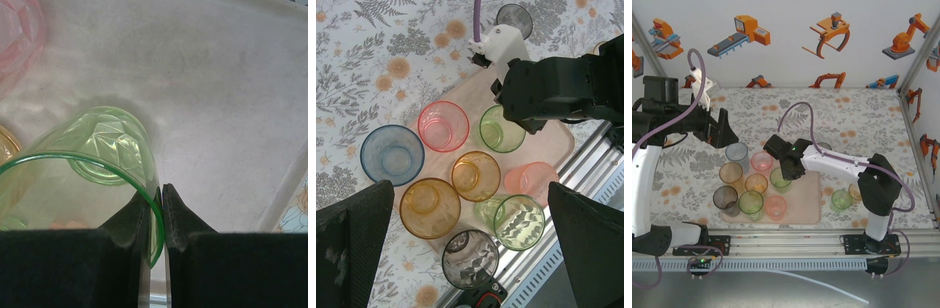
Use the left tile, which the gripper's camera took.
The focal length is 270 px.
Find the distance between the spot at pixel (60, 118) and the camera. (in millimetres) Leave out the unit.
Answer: 190
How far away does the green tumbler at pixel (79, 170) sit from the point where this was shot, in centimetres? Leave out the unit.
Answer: 19.6
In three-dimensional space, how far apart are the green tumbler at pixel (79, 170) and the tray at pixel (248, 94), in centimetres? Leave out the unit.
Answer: 13.2
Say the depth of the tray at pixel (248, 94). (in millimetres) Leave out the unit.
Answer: 179
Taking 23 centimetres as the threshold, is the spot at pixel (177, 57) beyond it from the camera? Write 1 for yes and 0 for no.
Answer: 0
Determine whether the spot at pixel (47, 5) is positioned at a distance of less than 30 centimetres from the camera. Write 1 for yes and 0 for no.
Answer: 1
